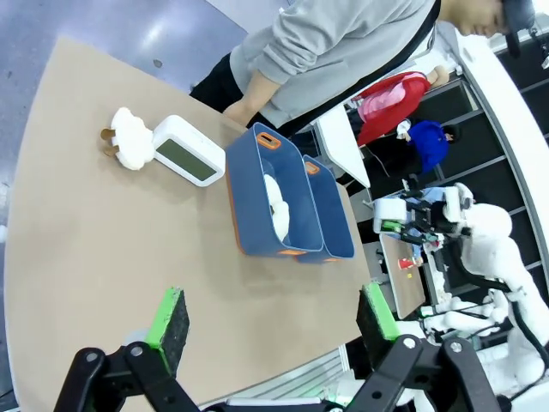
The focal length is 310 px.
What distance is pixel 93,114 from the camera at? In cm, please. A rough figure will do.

approx. 42 cm

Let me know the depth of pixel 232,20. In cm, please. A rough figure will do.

approx. 294 cm

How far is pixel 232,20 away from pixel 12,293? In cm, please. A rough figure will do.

approx. 347 cm

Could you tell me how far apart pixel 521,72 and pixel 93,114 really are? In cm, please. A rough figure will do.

approx. 469 cm

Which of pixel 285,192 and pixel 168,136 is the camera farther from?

pixel 285,192

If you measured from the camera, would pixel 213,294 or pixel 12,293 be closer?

pixel 12,293

